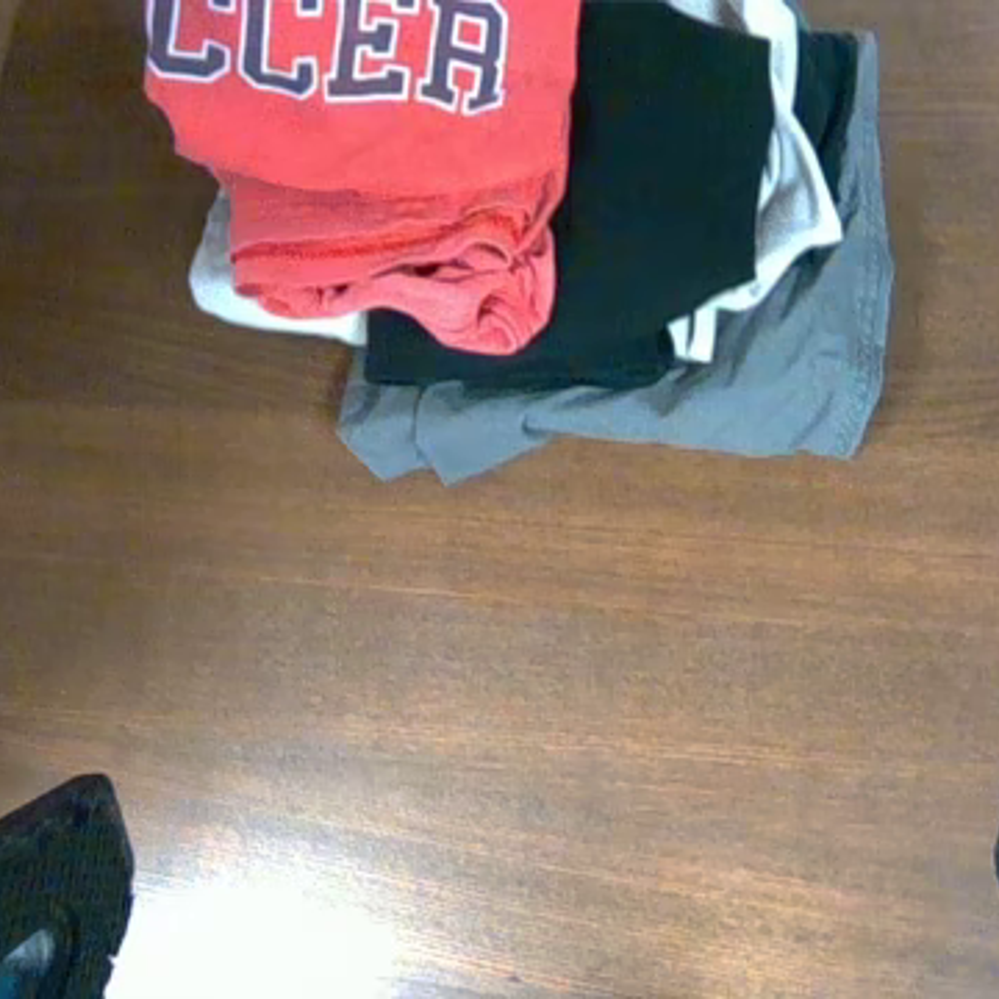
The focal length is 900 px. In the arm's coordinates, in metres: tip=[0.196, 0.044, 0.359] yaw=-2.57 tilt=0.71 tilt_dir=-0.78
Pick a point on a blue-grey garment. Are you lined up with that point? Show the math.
Blue-grey garment: at (781, 398)
Where the gripper would land if lowered vertically: (706, 736)
Error right in the image ≈ 0.042 m
Error up in the image ≈ 0.160 m
Image right, in the arm's axes = (cos(yaw), sin(yaw)) = (cos(-2.57), sin(-2.57)) = (-0.841, -0.541)
Image up, in the arm's axes = (-sin(yaw), cos(yaw)) = (0.541, -0.841)
Move = error right × image right + error up × image up = 0.042 × (-0.841, -0.541) + 0.160 × (0.541, -0.841) = (0.051, -0.157) m
New position = tip + move = (0.196, 0.044) + (0.051, -0.157) = (0.247, -0.113) m
Length of the move = √(0.051² + (-0.157)²) = 0.165 m
Lined up (within 0.02 m)? 0.165 ≥ 0.02, so no
